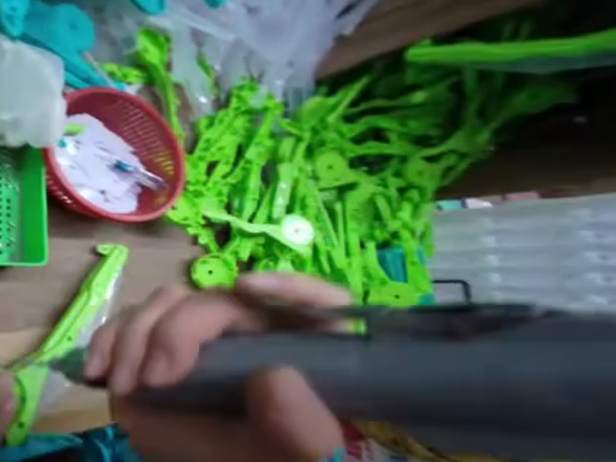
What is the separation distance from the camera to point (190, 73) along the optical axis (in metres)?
0.477

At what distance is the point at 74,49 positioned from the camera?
30.0 cm

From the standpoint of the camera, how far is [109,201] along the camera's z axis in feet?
1.118

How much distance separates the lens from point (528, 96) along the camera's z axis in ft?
2.365

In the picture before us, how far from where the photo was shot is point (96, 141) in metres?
0.344

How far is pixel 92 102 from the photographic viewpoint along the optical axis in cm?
32.0

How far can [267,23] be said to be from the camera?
533 mm

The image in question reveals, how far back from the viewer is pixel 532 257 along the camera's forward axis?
0.821 m
